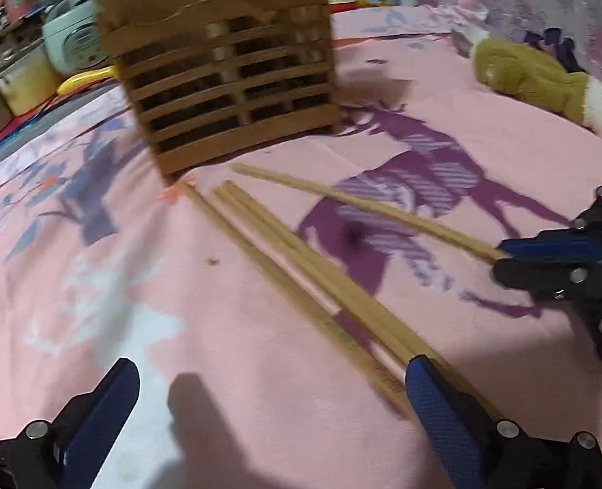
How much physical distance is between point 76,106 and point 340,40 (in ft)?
1.587

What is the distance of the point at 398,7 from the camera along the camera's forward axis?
51.3cm

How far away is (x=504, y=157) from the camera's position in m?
0.202

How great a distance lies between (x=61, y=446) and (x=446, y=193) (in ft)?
0.692

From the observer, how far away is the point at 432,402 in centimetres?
8.8

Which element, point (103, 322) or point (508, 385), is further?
point (103, 322)

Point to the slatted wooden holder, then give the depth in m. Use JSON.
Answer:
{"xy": [228, 82], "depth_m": 0.193}

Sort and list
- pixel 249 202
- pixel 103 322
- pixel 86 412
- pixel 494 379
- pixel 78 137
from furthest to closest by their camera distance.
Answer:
pixel 78 137 > pixel 249 202 > pixel 103 322 > pixel 494 379 > pixel 86 412

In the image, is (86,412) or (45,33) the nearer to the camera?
(86,412)

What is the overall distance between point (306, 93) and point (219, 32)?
76 mm

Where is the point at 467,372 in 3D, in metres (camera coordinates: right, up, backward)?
(0.069, -0.051, -0.115)

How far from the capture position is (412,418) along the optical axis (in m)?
0.106

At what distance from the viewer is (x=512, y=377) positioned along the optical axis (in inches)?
4.34

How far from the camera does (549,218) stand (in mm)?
163

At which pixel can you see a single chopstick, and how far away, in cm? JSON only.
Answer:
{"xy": [369, 204], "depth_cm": 18.0}

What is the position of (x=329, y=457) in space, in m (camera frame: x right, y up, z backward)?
(0.012, -0.076, -0.100)

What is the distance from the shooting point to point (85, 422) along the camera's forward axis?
0.212 feet

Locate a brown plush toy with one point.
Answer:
[538,82]

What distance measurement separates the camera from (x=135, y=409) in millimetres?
113

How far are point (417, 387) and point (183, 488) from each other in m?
0.094
